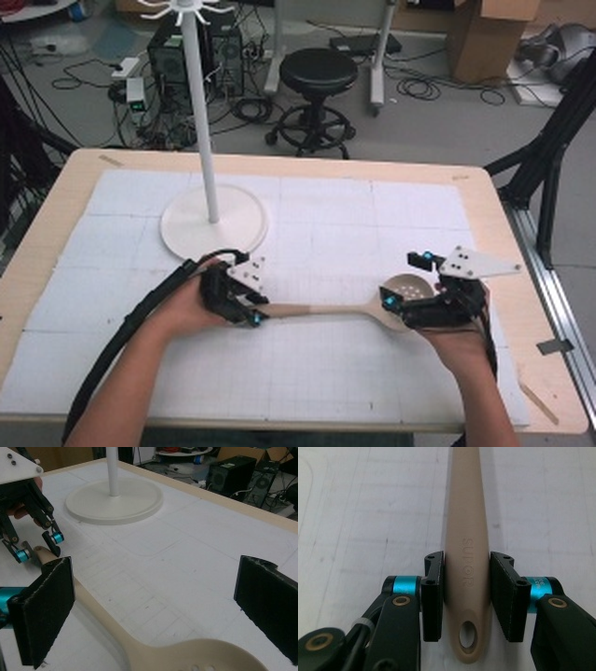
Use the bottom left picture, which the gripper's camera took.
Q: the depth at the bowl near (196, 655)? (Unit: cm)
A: Around 18.3 centimeters.
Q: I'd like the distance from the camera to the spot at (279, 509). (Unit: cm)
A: About 166.1 centimeters from the camera.
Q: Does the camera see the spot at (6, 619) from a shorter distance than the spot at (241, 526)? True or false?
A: True
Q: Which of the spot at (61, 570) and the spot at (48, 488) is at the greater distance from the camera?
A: My answer is the spot at (48, 488).
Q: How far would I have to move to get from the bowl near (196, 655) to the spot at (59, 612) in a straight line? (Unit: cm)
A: I'd say 14.5 centimeters.
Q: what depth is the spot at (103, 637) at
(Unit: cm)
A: Approximately 20.1 centimeters.
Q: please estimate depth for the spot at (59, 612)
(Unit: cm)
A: The camera is 7.9 centimeters from the spot at (59, 612).
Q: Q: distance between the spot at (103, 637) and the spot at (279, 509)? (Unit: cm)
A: My estimate is 186.5 centimeters.
